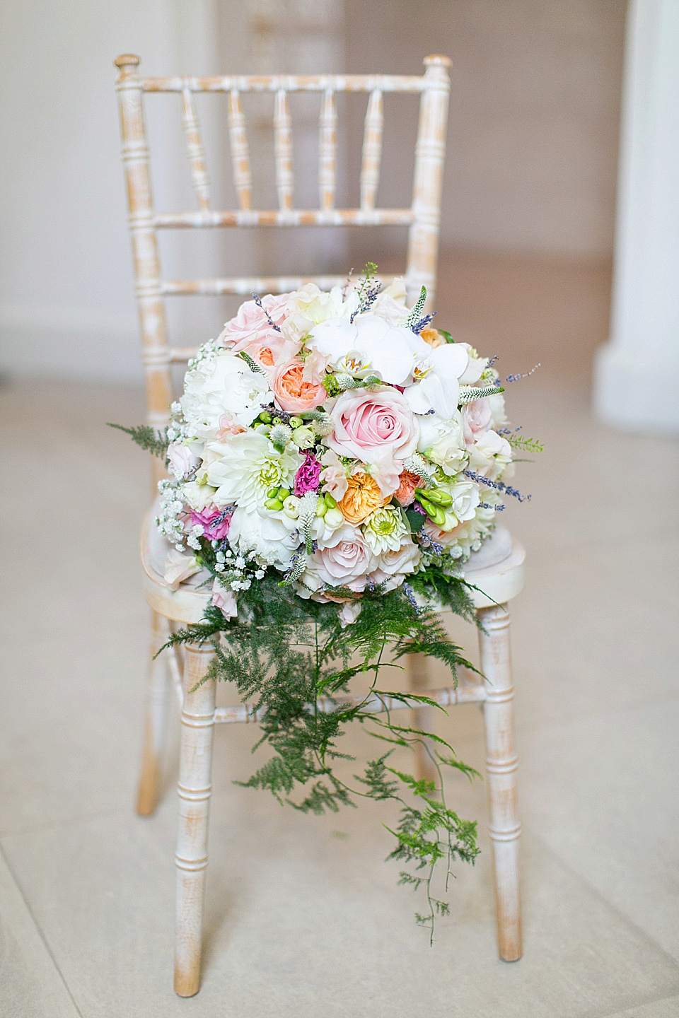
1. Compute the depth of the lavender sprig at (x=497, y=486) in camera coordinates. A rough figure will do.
I'd say 1.6 meters.
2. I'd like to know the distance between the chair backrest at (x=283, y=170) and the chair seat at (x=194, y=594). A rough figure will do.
My estimate is 0.6 meters.
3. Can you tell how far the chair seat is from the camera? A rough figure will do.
1.5 meters.
